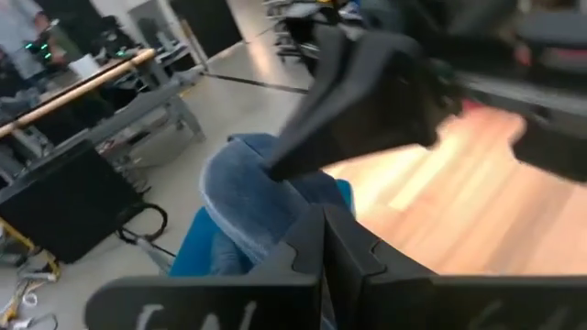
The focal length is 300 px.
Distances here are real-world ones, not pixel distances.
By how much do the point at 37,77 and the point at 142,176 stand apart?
1265 mm

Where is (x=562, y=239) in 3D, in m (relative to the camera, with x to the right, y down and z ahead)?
(0.234, 0.063, 0.258)

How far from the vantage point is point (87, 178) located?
172.8 centimetres

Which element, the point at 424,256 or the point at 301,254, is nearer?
the point at 301,254

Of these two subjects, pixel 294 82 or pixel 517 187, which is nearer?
pixel 517 187

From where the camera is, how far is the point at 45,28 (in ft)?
8.214

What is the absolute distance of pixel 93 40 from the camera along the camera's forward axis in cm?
269.0

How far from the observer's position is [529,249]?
260 millimetres

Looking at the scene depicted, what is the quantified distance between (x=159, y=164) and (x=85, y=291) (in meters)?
1.174

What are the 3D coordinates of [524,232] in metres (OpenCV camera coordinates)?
(0.213, 0.060, 0.274)

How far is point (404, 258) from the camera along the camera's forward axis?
0.216 ft

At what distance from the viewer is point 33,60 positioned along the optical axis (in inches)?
99.69

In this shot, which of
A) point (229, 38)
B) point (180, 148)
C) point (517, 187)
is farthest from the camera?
point (229, 38)

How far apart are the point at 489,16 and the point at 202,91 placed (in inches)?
159.53

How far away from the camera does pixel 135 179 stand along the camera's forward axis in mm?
2437

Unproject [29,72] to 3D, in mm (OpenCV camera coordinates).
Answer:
(-2305, -825, 2545)

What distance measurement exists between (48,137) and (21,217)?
674 millimetres

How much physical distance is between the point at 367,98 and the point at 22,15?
3.460 m

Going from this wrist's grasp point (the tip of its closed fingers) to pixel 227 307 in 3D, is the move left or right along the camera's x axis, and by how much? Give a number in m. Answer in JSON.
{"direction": "left", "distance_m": 0.018}

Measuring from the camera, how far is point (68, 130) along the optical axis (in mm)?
2092

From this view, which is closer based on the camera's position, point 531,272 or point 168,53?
point 531,272

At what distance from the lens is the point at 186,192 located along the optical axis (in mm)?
2091

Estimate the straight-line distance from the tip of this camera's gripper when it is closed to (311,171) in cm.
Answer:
4.0

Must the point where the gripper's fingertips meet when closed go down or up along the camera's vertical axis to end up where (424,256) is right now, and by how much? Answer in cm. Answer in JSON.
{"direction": "down", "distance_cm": 6.7}

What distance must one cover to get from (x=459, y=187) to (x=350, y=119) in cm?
26.3

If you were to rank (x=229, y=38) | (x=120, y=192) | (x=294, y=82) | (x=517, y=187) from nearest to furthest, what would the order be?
(x=517, y=187) → (x=120, y=192) → (x=294, y=82) → (x=229, y=38)

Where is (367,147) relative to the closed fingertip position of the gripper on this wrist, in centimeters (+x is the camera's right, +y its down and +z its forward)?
(2.5, -2.9, 3.5)
